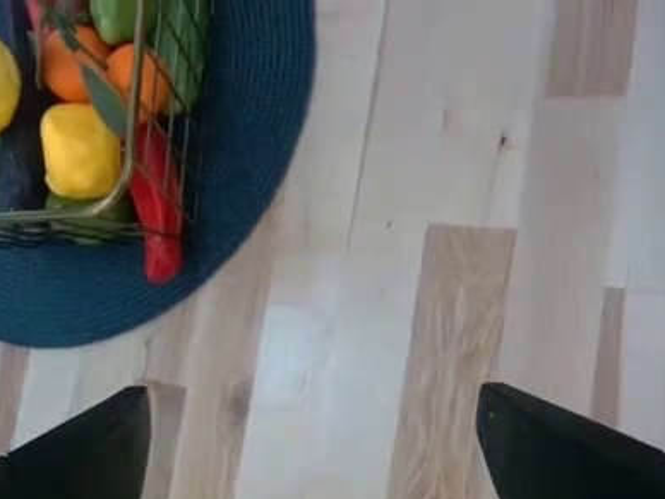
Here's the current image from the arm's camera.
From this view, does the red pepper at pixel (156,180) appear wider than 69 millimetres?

No

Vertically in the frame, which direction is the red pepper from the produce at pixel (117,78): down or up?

down

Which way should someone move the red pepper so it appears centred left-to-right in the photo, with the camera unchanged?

right

